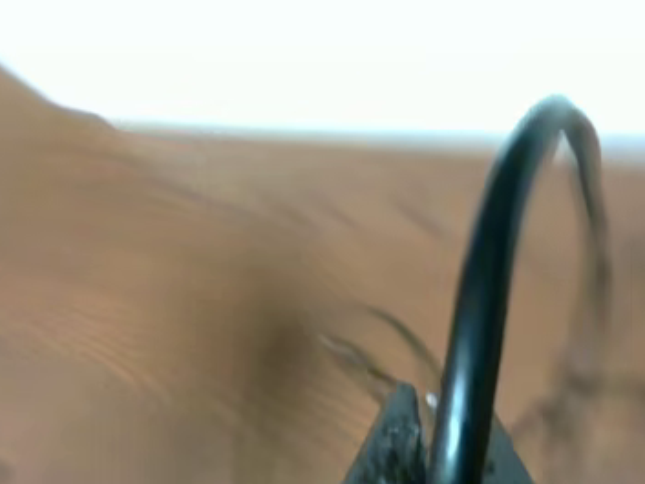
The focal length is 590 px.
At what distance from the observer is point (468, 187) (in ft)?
2.067

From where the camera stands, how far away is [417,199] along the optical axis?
2.167ft

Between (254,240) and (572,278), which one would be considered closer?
(572,278)

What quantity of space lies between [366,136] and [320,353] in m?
0.272

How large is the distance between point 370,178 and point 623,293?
0.339 meters

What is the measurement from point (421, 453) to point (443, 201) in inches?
23.06

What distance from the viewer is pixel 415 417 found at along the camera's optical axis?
7.9cm

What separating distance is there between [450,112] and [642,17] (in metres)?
0.235

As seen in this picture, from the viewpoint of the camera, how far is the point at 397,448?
71mm

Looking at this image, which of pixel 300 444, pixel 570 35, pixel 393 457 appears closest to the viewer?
pixel 393 457

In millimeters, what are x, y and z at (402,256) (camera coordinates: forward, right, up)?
(625, 87, -15)

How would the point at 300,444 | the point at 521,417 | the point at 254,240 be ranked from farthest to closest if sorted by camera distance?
the point at 254,240, the point at 300,444, the point at 521,417

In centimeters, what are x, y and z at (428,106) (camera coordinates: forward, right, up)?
(59.7, 11.0, 13.9)

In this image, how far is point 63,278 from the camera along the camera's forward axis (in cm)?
85.4

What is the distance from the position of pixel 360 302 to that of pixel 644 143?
0.315m

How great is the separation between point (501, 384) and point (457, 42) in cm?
29.5

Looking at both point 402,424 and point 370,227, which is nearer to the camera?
point 402,424

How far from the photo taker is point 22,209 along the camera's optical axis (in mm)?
874

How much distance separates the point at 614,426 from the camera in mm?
421

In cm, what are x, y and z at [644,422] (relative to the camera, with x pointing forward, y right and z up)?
(41.0, 23.8, -13.5)

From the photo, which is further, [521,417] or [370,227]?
[370,227]

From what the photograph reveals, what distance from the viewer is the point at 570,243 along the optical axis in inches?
20.70

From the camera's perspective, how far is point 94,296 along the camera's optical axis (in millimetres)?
838
